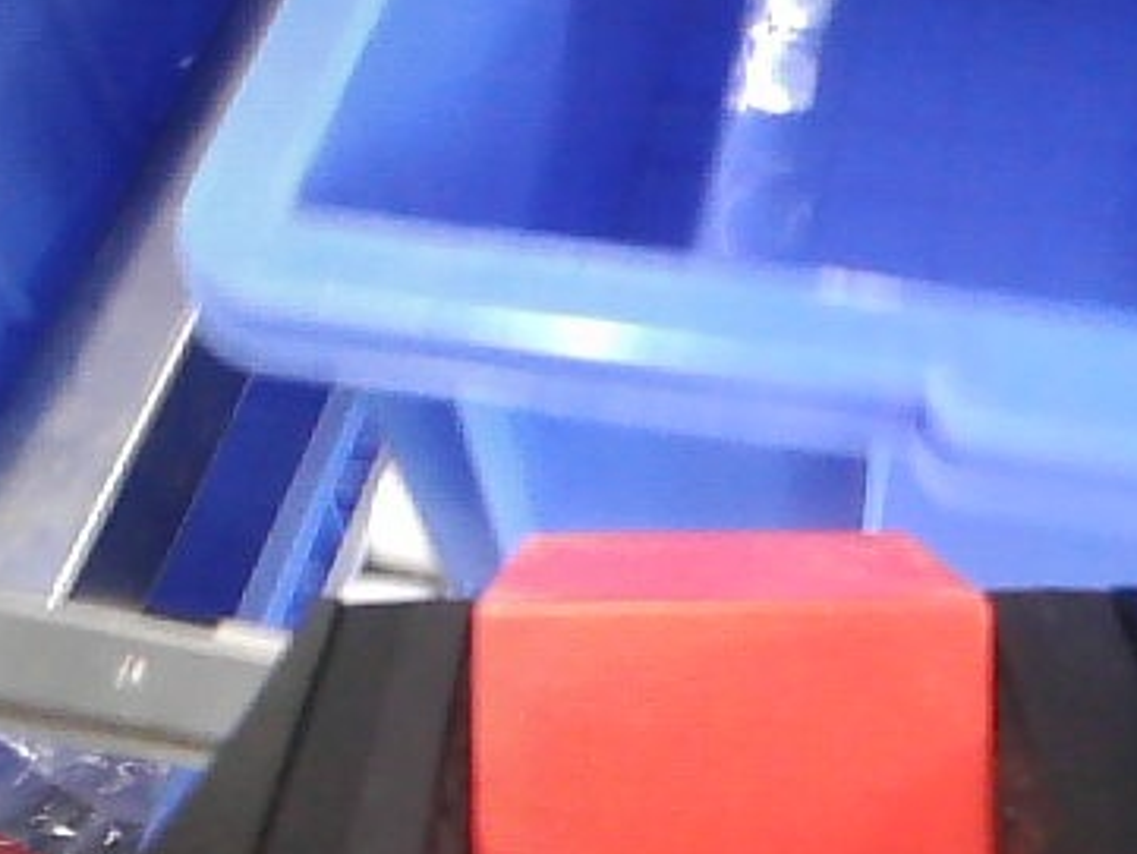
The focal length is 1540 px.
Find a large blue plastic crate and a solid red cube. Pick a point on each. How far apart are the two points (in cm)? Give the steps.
Large blue plastic crate: pixel (1059, 77), depth: about 48.7 cm
Solid red cube: pixel (738, 729), depth: about 9.6 cm
Difference across the image: about 13.9 cm
Depth difference = 48.7 - 9.6 = 39.1 cm
Total distance = sqrt(difference across the image^2 + depth difference^2) = sqrt(13.9^2 + 39.1^2) = 41.5 cm
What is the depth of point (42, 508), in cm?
37.2
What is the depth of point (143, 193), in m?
0.442
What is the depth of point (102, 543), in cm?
37.1
